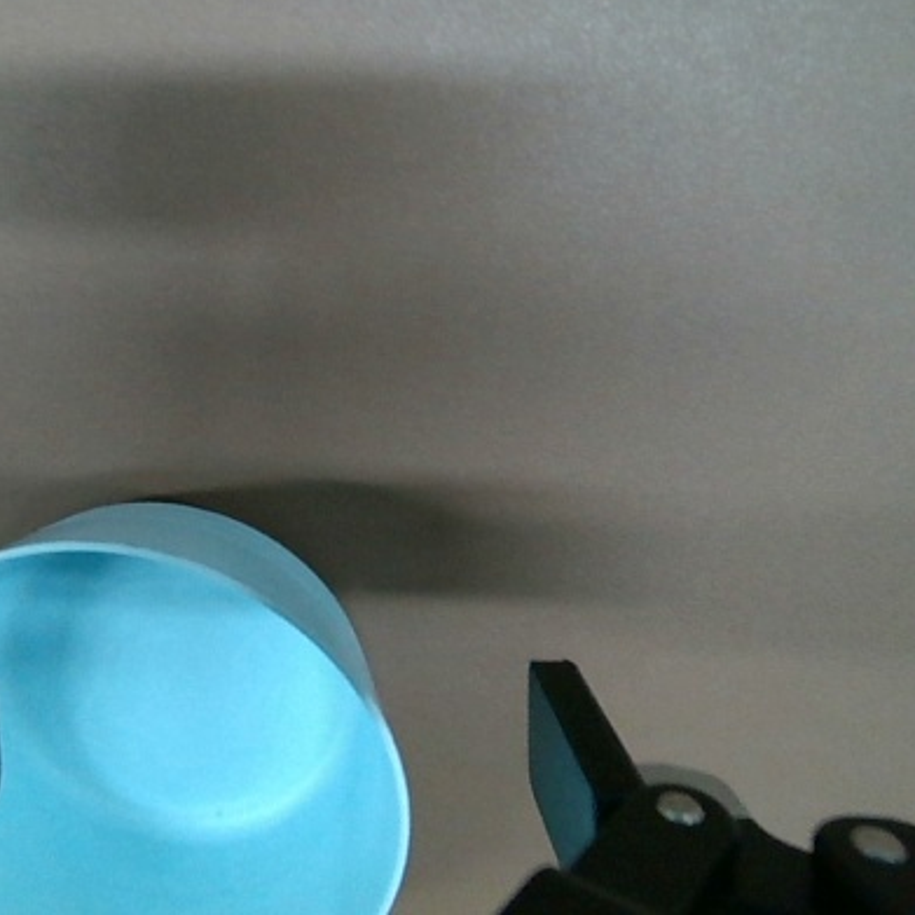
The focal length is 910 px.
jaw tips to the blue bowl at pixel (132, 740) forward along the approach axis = 6.7 cm
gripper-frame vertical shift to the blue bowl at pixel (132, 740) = 4.8 cm down
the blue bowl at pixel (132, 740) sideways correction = 3.9 cm to the left
